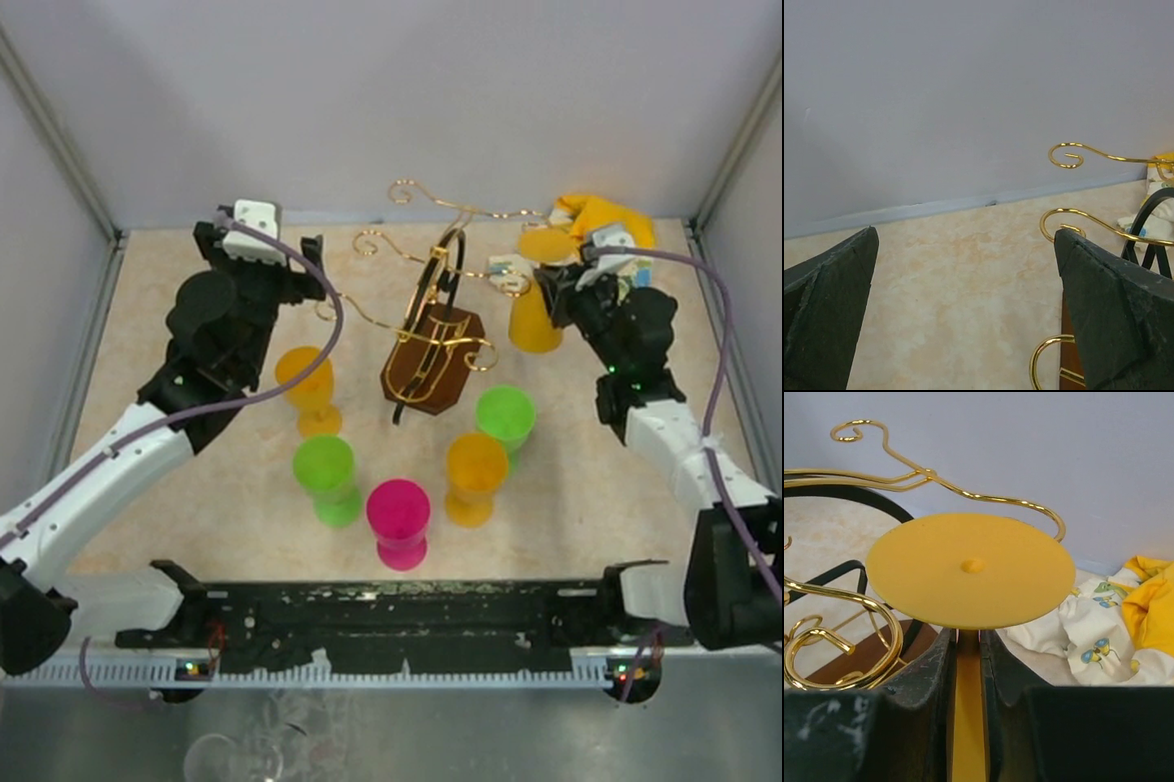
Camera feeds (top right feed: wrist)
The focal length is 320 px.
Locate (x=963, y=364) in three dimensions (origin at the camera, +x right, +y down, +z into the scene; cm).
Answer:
(-2.2, 24.3, 45.1)

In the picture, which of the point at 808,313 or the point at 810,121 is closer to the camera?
the point at 808,313

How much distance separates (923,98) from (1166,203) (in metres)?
0.47

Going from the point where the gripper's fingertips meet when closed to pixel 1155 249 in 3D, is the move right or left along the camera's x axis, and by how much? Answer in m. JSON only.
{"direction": "right", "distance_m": 0.190}

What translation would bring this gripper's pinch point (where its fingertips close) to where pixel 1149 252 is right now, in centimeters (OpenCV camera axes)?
(19.3, 4.4, 20.7)

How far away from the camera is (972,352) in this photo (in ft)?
1.52

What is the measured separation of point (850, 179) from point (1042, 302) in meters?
0.42

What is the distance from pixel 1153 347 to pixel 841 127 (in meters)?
0.56

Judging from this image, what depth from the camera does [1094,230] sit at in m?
0.61

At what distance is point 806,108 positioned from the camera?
19.74 inches

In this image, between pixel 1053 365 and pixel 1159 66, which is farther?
pixel 1159 66

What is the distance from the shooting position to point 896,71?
49.0cm

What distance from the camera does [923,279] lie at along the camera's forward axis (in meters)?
0.56

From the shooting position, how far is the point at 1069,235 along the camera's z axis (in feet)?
0.44

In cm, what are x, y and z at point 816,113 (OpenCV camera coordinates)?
(-27.0, -13.5, 51.1)

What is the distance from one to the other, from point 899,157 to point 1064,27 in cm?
35.6

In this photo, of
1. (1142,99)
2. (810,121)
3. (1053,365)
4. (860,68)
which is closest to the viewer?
(1053,365)

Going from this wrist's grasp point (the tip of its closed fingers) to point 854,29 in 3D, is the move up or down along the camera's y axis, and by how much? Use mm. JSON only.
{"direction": "up", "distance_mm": 254}

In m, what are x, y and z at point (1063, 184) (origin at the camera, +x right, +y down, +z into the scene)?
(0.186, -0.024, 0.708)

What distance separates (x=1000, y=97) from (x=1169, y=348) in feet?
1.73

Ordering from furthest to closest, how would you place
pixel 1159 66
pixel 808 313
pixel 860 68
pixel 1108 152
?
pixel 1108 152, pixel 1159 66, pixel 860 68, pixel 808 313

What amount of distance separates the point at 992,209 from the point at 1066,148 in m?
0.20

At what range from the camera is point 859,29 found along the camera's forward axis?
0.44 meters

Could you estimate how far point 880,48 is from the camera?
0.46 metres

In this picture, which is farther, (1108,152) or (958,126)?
(1108,152)

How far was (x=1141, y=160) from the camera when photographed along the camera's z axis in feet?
2.28

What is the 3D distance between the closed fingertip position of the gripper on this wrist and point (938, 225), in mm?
503
